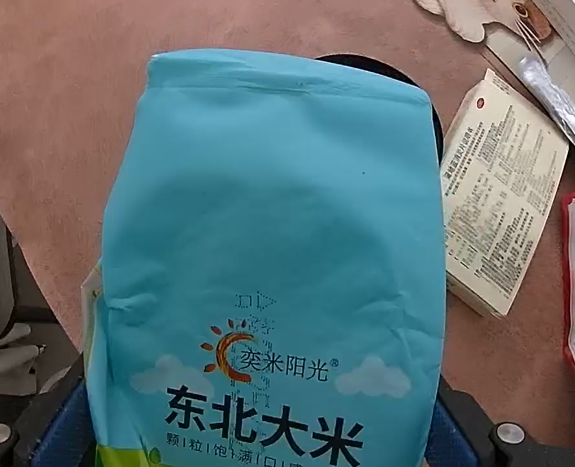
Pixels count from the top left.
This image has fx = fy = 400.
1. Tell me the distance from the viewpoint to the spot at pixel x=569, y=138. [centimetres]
20.0 centimeters.
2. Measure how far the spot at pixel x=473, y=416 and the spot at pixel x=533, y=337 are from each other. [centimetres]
15.0 centimeters.
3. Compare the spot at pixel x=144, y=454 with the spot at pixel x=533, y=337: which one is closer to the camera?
The spot at pixel x=144, y=454.
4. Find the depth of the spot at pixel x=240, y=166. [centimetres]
9.2 centimeters.
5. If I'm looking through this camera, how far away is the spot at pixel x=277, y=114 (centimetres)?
9.6 centimeters.
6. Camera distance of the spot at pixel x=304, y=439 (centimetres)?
8.5 centimeters.
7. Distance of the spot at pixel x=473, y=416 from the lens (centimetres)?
7.8 centimeters.
